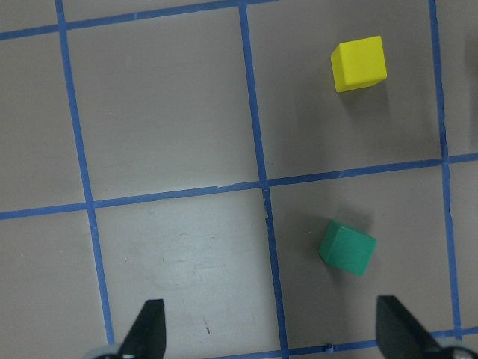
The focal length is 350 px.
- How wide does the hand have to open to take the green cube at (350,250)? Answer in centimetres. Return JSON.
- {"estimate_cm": 6.0}
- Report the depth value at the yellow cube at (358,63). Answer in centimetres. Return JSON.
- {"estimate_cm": 40.3}
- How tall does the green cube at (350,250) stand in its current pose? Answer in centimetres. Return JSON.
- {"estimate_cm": 5.1}
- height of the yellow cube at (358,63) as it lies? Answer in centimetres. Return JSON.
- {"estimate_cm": 4.9}
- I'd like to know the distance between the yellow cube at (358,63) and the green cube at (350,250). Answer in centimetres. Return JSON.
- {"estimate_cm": 22.0}
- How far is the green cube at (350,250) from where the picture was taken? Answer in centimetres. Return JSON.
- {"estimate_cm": 41.9}
